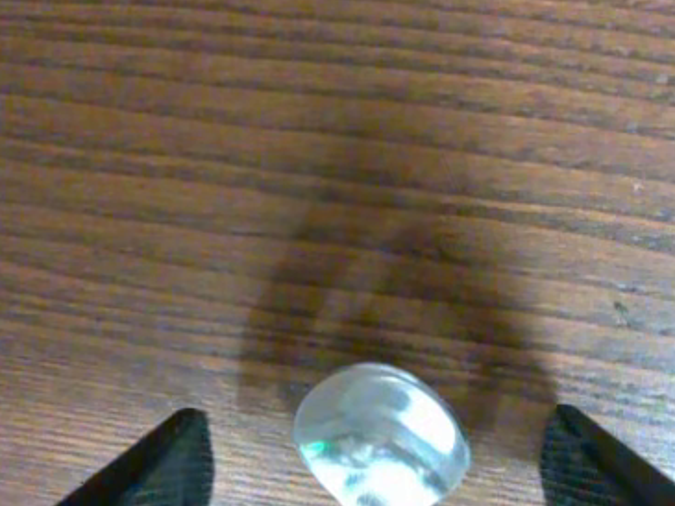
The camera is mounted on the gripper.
Which is closer to where the photo was taken from, point <319, 499> or the small silver metal spoon seen at <380, 434>?
Answer:
The small silver metal spoon seen at <380, 434>
Depth to point <294, 366>, please. In inches, please.
Answer:
Approx. 4.1 inches
Find the distance between point <319, 499> and the small silver metal spoon seen at <380, 434>. In inches, please.
Answer:
Approx. 1.1 inches
Kindly provide the distance between point <444, 268> and point <361, 122>. In inches, please.
Answer:
Approx. 1.0 inches
